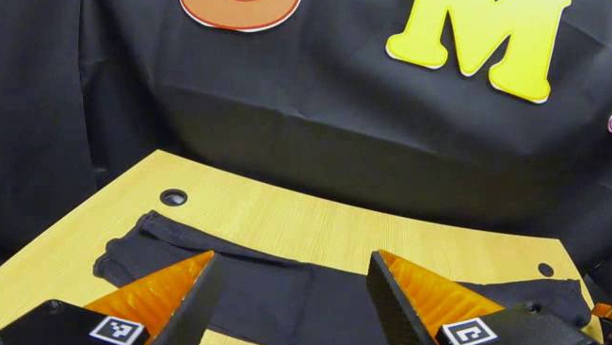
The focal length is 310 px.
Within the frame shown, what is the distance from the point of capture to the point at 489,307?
88mm

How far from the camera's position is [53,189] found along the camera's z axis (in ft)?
2.034

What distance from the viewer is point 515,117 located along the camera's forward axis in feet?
1.541

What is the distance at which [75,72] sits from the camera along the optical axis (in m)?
0.548

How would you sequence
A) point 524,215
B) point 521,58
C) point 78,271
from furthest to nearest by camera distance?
point 524,215, point 521,58, point 78,271

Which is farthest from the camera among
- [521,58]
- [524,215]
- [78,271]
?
[524,215]

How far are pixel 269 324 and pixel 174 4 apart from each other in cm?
65.7

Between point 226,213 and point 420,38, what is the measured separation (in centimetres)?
49.5

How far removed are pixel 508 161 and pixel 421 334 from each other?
22.42 inches

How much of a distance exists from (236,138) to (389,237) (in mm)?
376

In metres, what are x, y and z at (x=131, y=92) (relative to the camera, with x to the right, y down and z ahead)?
(-0.418, -0.203, 0.608)

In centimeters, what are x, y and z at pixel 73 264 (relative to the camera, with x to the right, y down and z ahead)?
(-33.8, 16.8, 32.9)

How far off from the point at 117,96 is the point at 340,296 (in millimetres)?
690

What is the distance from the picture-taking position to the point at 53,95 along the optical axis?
0.529m

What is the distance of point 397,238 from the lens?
1.877ft

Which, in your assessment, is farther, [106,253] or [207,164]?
[207,164]

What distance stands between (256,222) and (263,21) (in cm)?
41.4

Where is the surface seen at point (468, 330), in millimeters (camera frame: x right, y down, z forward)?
(49, 57, 71)

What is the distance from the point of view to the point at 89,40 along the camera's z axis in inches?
20.79

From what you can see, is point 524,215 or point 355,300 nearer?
point 355,300

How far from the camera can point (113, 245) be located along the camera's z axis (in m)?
0.386

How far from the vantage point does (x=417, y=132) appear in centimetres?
51.4

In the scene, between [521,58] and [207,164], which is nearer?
[521,58]
